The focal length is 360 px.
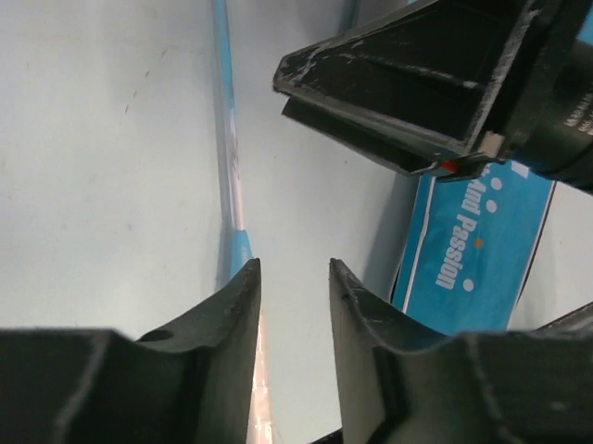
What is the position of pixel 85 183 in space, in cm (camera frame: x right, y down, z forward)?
(-12.4, -2.1, 20.8)

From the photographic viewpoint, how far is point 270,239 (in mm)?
274

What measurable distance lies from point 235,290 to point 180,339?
3.7cm

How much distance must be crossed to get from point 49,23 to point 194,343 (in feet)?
0.73

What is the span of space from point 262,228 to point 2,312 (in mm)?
160

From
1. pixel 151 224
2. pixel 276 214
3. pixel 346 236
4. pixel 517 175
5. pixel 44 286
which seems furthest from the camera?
pixel 517 175

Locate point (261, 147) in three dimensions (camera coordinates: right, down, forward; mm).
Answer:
(-27, -54, 269)

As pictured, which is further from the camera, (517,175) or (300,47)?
(517,175)

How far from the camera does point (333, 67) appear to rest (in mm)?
140

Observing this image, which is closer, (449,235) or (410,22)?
(410,22)

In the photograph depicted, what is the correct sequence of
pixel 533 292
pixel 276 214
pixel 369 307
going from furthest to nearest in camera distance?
pixel 533 292
pixel 276 214
pixel 369 307

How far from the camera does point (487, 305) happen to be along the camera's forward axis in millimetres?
313

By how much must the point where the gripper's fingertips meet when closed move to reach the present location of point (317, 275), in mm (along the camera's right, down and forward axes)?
(18, 28, 148)

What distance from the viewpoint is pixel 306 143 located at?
0.953 feet

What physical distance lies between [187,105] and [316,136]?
0.11 metres

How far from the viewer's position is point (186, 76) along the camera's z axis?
240mm

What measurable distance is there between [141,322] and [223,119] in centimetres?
14.6

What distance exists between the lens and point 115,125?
0.22 m

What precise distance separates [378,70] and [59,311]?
0.685 feet

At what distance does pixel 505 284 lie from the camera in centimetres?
32.2

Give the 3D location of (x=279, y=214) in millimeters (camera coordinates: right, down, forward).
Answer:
(-14, -4, 278)

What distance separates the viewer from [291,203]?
284 millimetres

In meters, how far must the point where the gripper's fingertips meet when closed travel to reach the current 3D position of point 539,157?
0.12

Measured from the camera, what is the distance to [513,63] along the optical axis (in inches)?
5.13

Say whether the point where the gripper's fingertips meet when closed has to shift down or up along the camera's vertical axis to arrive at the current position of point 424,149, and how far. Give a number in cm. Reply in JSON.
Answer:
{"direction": "up", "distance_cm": 4.8}

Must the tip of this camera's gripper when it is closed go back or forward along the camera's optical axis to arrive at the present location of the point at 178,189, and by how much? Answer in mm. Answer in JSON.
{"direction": "forward", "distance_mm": 87}
